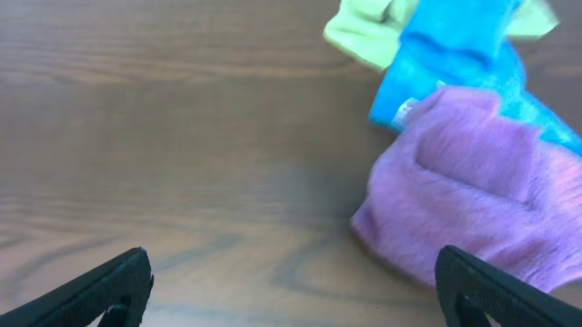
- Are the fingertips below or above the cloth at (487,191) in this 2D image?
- below
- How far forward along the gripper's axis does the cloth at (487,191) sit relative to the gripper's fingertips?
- around 13.7 centimeters
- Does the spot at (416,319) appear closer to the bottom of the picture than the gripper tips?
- yes
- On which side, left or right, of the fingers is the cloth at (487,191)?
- right
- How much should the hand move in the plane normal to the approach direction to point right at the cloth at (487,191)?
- right: 16.2 centimeters and down: 4.9 centimeters
